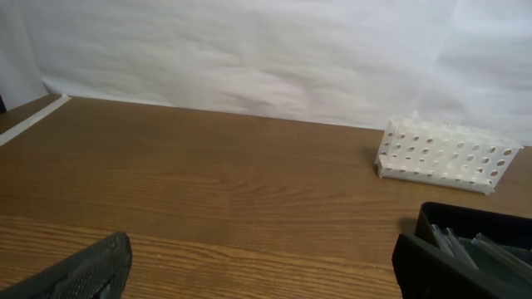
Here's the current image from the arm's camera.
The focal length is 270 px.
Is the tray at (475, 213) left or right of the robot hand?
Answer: Right.
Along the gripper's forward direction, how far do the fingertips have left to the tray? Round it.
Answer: 21 cm.
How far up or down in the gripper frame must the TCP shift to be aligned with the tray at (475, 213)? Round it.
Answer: 14 cm down.
